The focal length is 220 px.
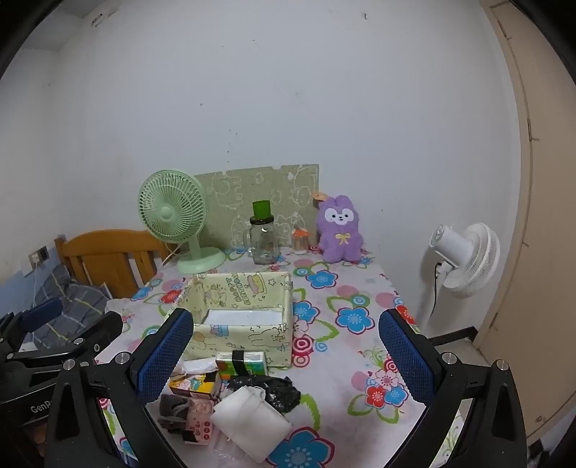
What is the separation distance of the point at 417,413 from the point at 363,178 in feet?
2.273

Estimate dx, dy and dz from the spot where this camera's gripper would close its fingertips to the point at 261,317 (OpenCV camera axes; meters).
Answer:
(-0.050, 0.106, 0.300)

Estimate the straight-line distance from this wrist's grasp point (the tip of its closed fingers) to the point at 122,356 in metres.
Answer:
0.095

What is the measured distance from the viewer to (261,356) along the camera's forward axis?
0.290 meters

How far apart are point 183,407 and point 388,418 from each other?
28.9 cm

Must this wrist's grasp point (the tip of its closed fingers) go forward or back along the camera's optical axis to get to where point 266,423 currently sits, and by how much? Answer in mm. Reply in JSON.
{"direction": "forward", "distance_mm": 76}

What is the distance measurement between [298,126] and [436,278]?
720 millimetres

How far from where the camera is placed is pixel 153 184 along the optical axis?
505mm

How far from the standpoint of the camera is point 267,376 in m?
0.267

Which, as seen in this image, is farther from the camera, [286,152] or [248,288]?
[286,152]

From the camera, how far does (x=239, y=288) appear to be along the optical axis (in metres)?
0.432

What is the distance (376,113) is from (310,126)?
0.793ft

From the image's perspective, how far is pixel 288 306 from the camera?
13.05 inches

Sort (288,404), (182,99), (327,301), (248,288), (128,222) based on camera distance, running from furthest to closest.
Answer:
1. (128,222)
2. (182,99)
3. (327,301)
4. (248,288)
5. (288,404)

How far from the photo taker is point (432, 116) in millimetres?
595

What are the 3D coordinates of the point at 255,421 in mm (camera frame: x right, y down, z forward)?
(-37, 210, 203)

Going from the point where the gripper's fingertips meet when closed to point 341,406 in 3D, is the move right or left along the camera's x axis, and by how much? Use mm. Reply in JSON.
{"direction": "right", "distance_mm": 77}

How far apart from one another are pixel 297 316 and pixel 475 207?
0.924m

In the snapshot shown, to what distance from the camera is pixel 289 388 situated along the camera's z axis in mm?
261

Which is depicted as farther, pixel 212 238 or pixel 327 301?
pixel 212 238

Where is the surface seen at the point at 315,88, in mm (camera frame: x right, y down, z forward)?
(96, -524, 593)

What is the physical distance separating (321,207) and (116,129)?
35.52 inches

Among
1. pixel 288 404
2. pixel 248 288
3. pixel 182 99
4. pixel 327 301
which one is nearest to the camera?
pixel 288 404

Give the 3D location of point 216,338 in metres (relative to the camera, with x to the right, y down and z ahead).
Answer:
(-0.102, 0.135, 0.296)

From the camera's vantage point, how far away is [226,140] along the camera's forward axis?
66.9 centimetres

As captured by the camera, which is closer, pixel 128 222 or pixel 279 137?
pixel 279 137

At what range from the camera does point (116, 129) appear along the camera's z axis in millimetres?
623
